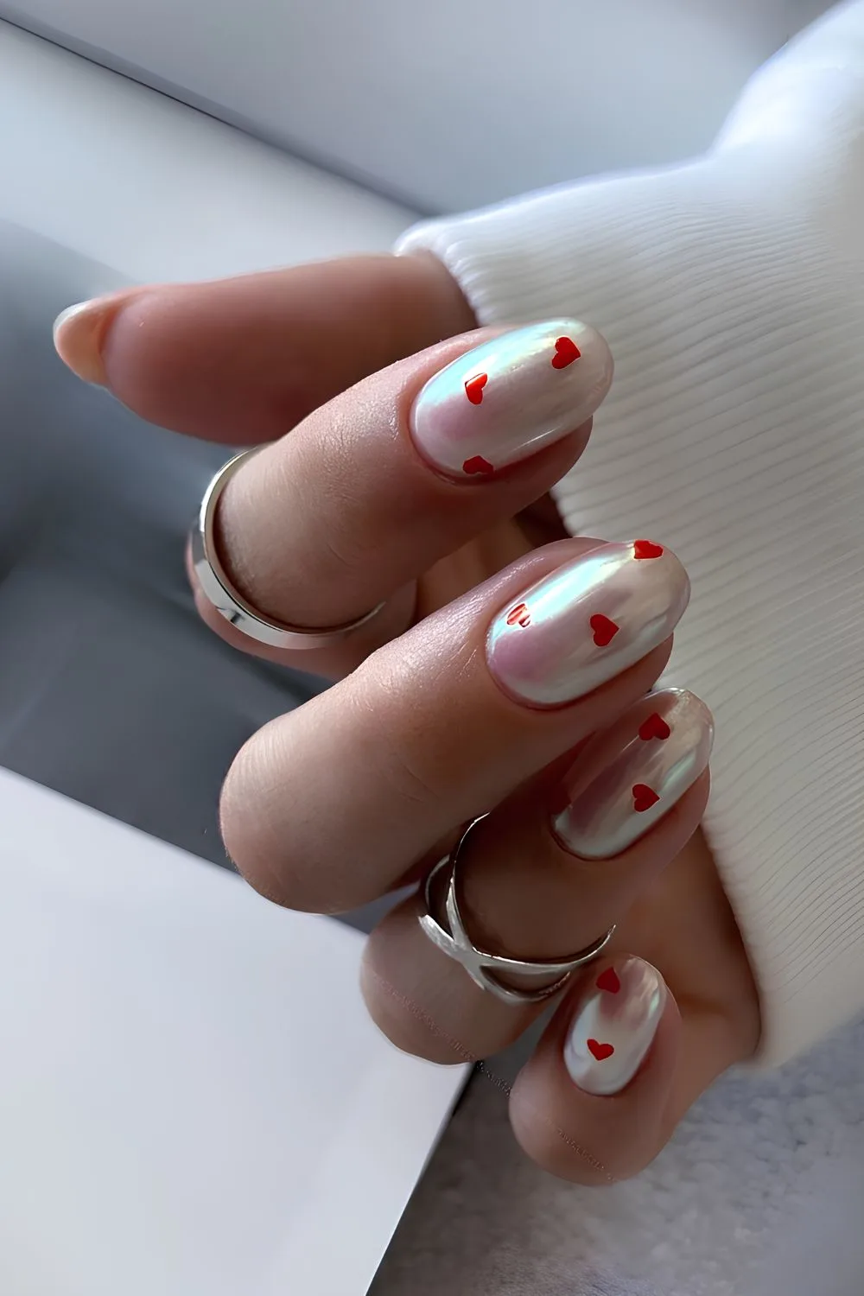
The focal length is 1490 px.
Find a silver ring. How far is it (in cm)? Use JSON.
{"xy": [231, 596], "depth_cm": 12.4}
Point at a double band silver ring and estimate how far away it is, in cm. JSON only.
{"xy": [487, 961], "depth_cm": 12.5}
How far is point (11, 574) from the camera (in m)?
0.156
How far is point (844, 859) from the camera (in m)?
0.135
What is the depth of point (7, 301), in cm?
15.5
